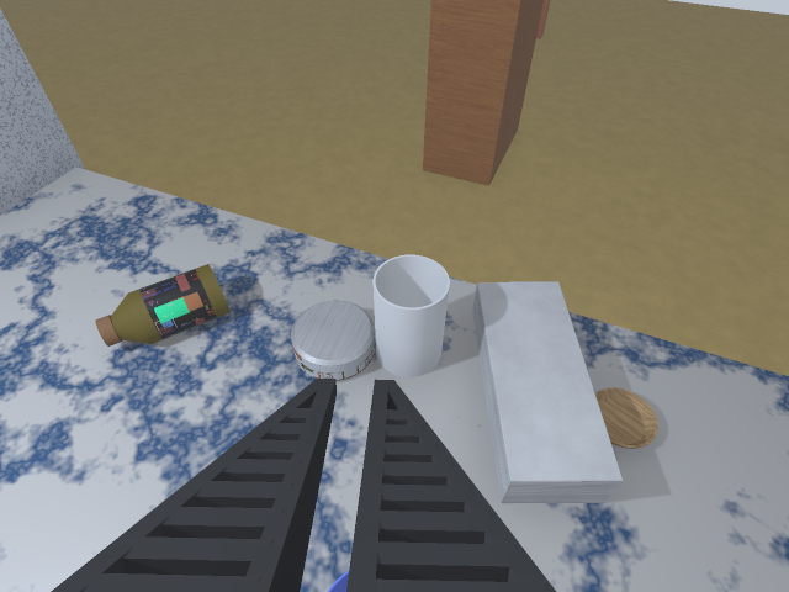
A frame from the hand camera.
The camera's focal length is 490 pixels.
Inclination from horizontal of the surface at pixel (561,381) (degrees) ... 0
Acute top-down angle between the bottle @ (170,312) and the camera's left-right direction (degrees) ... 31
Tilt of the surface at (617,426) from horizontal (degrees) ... 0
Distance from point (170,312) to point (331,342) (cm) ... 16.7
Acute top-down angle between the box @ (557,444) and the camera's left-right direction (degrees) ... 90
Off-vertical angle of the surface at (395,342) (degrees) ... 0
